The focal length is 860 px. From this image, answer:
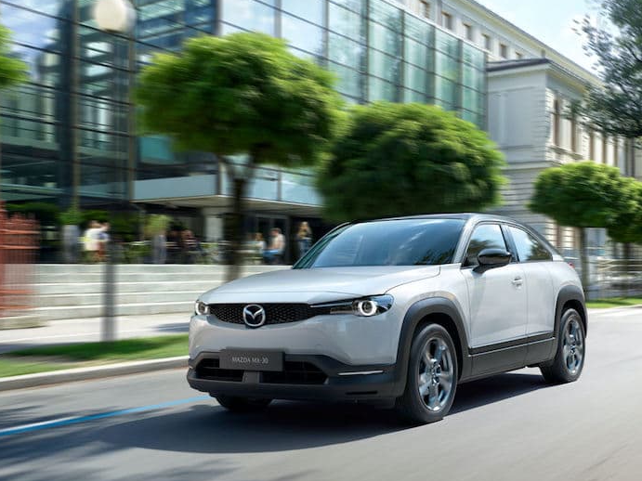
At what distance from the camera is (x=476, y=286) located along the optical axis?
7072 mm

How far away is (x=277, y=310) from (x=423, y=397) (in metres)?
1.32

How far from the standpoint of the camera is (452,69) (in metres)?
46.0

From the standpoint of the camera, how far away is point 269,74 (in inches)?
493

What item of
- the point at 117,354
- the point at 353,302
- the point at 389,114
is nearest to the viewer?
the point at 353,302

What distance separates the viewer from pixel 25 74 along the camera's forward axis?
878 cm

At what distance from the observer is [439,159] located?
1795cm

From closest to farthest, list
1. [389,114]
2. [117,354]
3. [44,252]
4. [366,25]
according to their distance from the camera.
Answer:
[117,354] → [389,114] → [44,252] → [366,25]

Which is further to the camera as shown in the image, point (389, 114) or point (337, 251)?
point (389, 114)

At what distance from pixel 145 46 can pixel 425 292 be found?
2566 centimetres

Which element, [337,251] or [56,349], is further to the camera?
[56,349]

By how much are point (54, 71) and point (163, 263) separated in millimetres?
7274

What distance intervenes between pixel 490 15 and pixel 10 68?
2118 inches

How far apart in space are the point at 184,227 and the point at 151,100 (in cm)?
2056

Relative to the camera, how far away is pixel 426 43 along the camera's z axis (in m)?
43.1

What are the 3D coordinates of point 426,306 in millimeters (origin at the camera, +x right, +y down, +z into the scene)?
(775, 487, 6314)

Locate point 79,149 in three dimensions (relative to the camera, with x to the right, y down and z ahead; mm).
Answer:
(-7995, -3031, 28018)

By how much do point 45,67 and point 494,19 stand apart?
39.8 metres

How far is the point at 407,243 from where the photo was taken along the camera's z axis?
23.7 feet

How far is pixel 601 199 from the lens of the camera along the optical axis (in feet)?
98.5

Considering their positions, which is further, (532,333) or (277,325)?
(532,333)

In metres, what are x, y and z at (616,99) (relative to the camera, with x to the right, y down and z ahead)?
(14.09, -6.72, 41.60)

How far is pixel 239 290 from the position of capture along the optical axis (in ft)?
20.8
